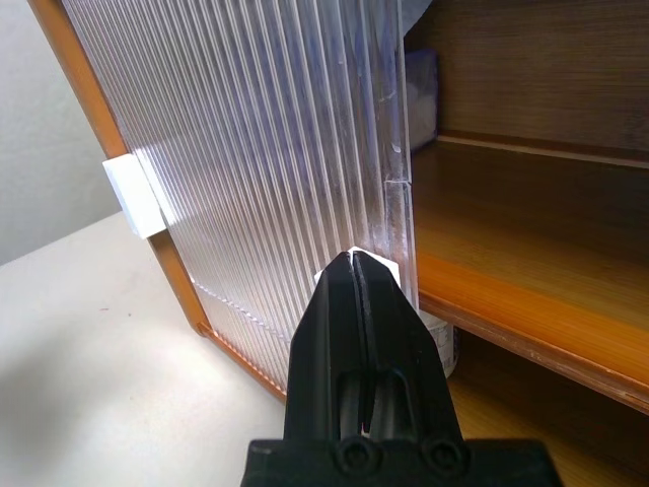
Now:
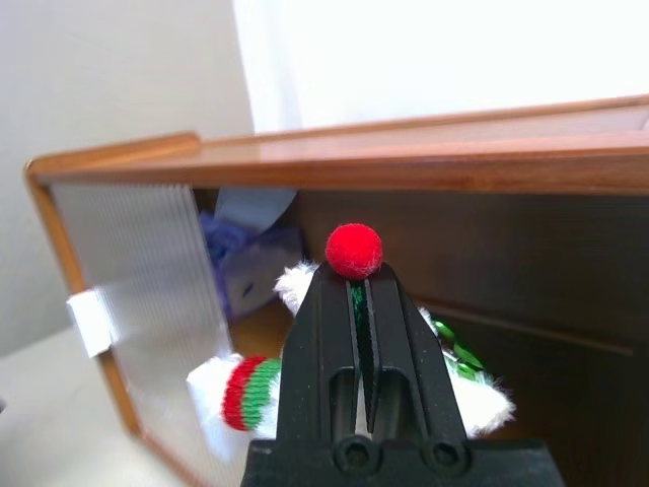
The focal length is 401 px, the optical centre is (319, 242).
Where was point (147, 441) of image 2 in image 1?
[219, 340]
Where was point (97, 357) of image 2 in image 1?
[152, 240]
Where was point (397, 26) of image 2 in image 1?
out of view
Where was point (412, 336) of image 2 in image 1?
on the gripper
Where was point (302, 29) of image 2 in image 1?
out of view
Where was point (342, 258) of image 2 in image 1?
moved
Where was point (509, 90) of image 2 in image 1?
out of view
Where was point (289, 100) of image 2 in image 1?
out of view
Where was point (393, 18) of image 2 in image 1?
out of view
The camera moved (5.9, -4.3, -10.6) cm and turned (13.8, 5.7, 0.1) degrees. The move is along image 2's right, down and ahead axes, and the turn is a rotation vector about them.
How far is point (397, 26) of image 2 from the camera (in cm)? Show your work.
Same point in image 1: out of view, so can't triangulate
Depth by eye: about 64.2 cm
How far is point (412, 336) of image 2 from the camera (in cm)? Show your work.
Same point in image 1: it moves with the camera, so can't triangulate
Depth by eye: about 7.5 cm
